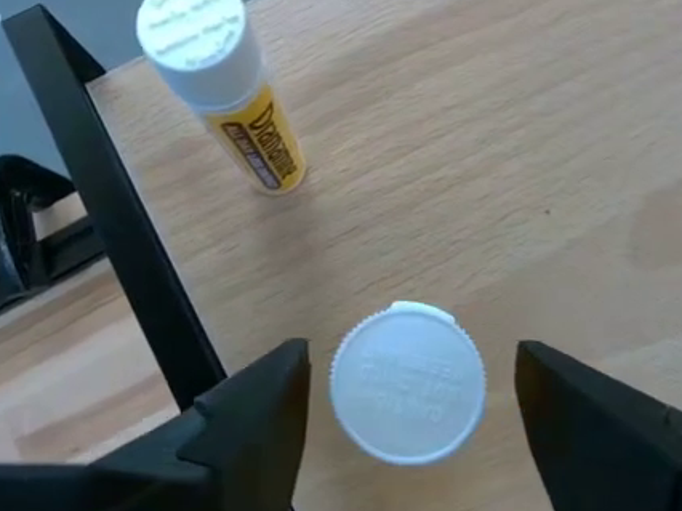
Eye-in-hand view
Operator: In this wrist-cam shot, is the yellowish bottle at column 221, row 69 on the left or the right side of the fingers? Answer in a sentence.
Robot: From the hand's current position, the yellowish bottle at column 221, row 69 is to the left.
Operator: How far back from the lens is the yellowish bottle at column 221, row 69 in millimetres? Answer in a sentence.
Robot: Looking through the camera, the yellowish bottle at column 221, row 69 is about 87 mm away.
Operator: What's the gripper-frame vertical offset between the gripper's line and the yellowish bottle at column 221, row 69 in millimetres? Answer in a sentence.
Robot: In end-effector coordinates, the vertical delta from the gripper's pointing axis to the yellowish bottle at column 221, row 69 is 58 mm up.
